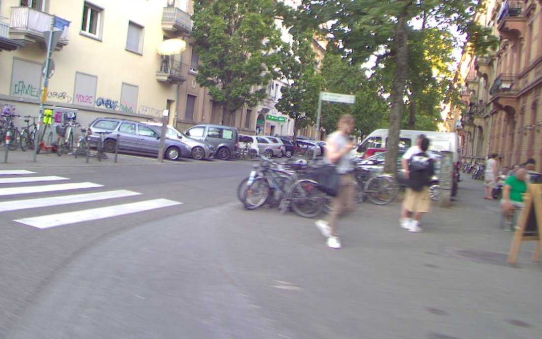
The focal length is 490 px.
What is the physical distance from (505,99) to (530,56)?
234 centimetres

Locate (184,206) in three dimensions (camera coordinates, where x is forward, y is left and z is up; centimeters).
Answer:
(944, 170, -69)

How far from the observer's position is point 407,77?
1610 cm

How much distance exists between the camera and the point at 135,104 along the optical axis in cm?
2829

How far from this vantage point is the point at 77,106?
23.2 metres

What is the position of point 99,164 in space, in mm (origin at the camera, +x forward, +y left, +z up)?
(15050, 5445, 138)

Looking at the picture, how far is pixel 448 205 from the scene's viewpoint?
14.0 meters

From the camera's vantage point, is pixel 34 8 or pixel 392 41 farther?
pixel 34 8

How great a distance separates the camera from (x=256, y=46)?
103 feet

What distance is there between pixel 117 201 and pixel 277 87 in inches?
1878

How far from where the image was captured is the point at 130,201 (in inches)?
356

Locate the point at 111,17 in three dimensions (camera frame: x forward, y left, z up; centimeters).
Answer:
(2495, 853, 781)

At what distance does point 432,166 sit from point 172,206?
4.83 metres

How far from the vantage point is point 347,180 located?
710 centimetres

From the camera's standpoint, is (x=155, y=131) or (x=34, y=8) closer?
(x=155, y=131)

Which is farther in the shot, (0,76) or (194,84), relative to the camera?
(194,84)

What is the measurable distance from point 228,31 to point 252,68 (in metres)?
5.16

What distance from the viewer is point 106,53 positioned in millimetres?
24995

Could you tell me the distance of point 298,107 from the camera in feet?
143

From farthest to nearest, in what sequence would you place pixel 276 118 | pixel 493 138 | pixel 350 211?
pixel 276 118 → pixel 493 138 → pixel 350 211

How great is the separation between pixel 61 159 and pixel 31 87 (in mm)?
7326

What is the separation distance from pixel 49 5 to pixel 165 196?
1491cm

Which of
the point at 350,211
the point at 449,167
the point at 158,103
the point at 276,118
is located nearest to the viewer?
the point at 350,211
